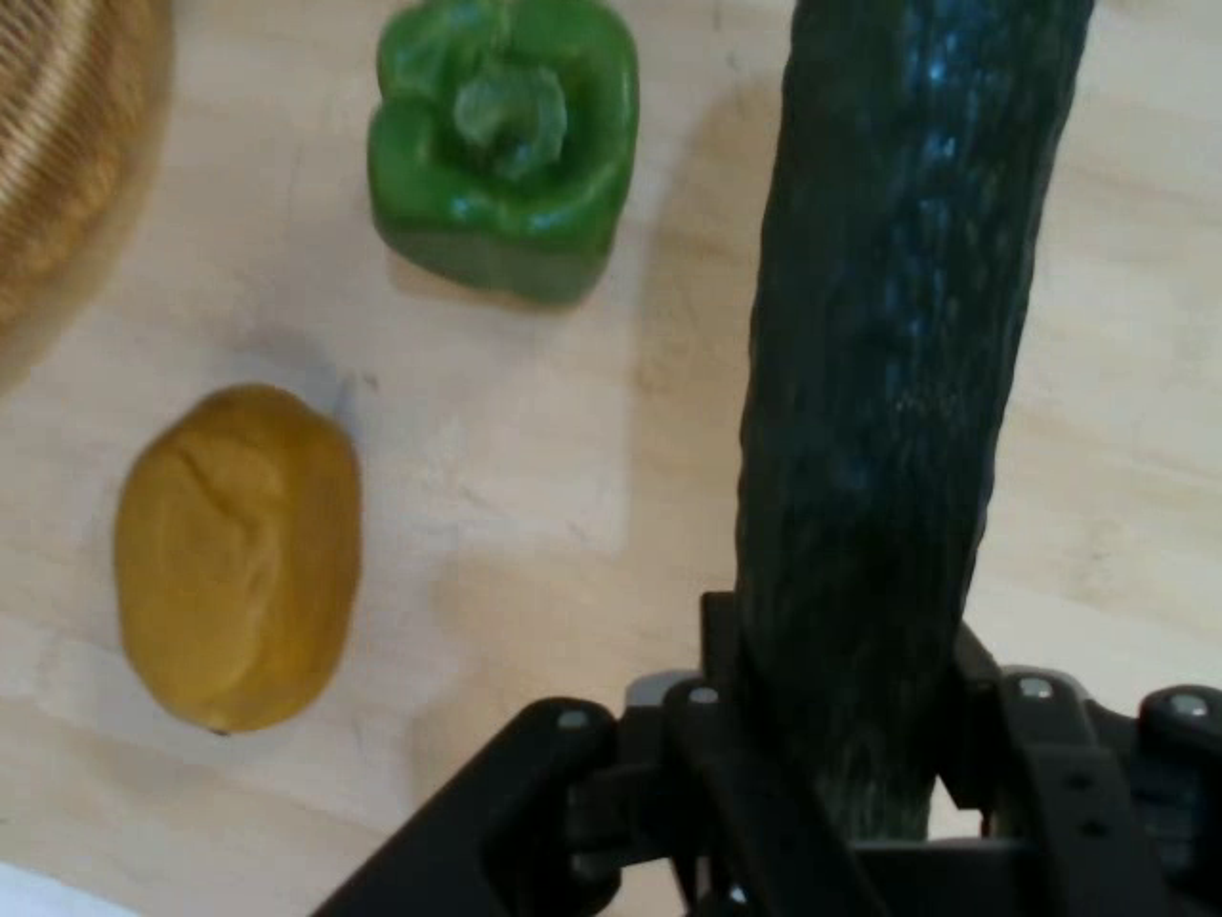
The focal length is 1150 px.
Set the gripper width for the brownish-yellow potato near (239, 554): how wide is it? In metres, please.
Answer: about 0.065 metres
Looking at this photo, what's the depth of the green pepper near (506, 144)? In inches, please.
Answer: about 11.0 inches
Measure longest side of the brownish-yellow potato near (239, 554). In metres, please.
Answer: about 0.092 metres
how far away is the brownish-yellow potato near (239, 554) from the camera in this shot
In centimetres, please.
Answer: about 29.0 centimetres
